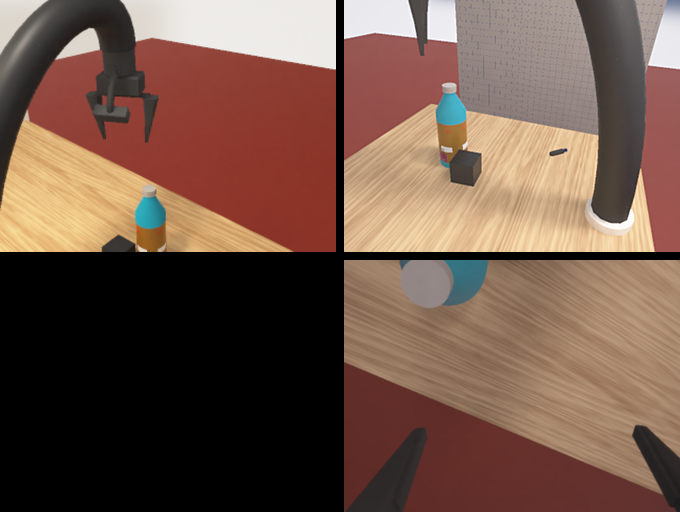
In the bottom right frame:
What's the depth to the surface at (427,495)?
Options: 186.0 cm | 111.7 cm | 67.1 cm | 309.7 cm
186.0 cm
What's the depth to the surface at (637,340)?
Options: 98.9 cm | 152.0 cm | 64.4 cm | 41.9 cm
41.9 cm
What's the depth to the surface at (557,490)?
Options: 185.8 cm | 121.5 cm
185.8 cm
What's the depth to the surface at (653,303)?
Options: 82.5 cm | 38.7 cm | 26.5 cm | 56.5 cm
38.7 cm
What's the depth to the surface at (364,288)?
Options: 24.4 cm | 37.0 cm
37.0 cm
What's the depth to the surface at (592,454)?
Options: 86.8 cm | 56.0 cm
56.0 cm
